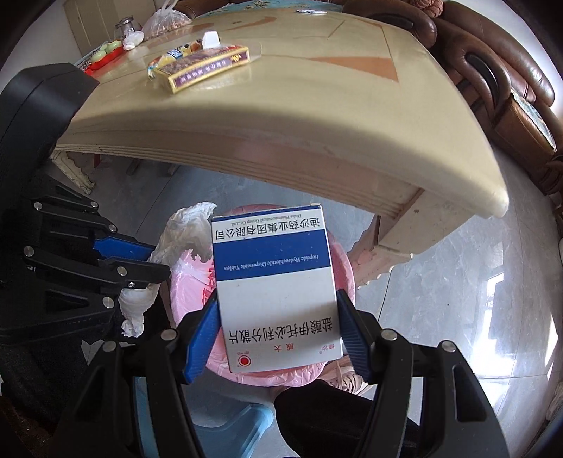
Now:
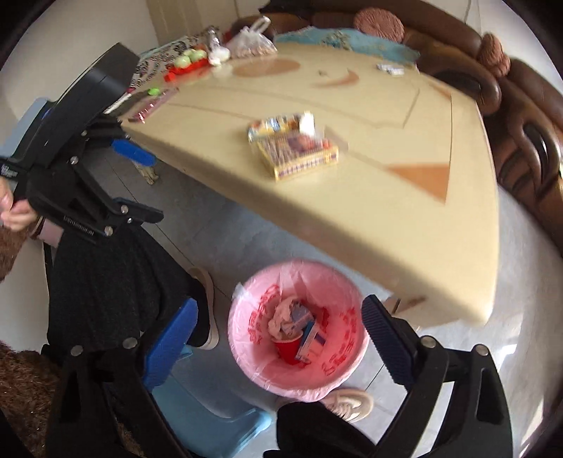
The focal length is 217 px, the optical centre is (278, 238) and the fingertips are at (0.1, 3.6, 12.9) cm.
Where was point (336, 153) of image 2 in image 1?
[246, 52]
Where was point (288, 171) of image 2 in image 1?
[186, 77]
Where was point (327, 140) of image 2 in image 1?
[234, 45]
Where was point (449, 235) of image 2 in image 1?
[417, 106]
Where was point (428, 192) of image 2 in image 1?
[374, 74]
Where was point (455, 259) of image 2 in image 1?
[437, 128]
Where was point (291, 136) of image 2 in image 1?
[192, 54]
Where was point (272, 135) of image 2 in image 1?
[172, 62]
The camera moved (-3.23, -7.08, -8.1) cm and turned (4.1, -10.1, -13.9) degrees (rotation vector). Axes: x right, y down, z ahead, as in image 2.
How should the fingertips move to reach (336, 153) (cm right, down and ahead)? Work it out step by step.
Match in image 1: (246, 52)
Lens distortion: too large to triangulate
Depth by eye ≈ 25.5 cm
Right of the camera ≈ 7.3 cm
Down from the camera ≈ -10.7 cm
From the fingertips = (right, down, depth) - fingertips = (7.3, -10.7, 25.5) - (0.1, 3.6, 12.9) = (7.2, -14.3, 12.6) cm
Is that point where the fingertips would close? no
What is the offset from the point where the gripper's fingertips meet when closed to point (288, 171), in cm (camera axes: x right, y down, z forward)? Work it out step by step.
Match in image 1: (186, 77)
Lens distortion: too large to triangulate
Depth by eye ≈ 24.9 cm
Right of the camera ≈ 1.1 cm
Down from the camera ≈ -7.9 cm
From the fingertips = (right, down, depth) - fingertips = (1.1, -7.9, 24.9) - (0.1, 3.6, 12.9) = (1.0, -11.5, 12.0) cm
Is that point where the fingertips would close? no
